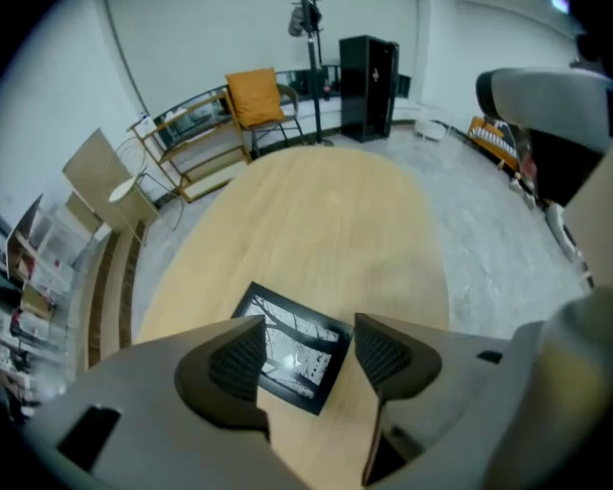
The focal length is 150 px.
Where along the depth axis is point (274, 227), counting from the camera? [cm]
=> Approximately 27.8 cm.
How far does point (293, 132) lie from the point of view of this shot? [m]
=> Roughly 1.411 m.
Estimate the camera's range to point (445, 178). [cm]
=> I'd say 104.6 cm.
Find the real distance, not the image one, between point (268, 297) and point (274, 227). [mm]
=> Approximately 135 mm.
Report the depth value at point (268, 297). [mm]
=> About 187 mm.
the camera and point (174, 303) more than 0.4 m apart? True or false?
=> False.
